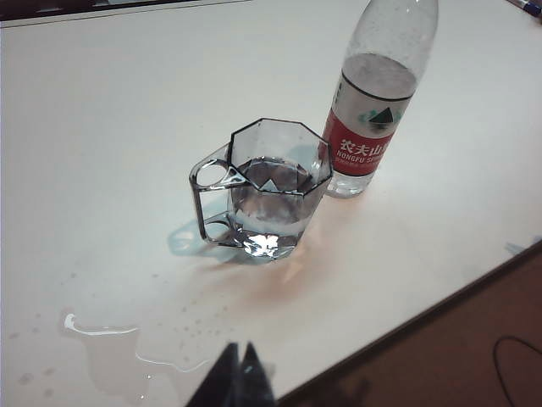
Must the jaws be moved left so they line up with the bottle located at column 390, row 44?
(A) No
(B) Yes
A
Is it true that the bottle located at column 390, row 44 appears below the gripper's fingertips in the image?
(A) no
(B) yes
A
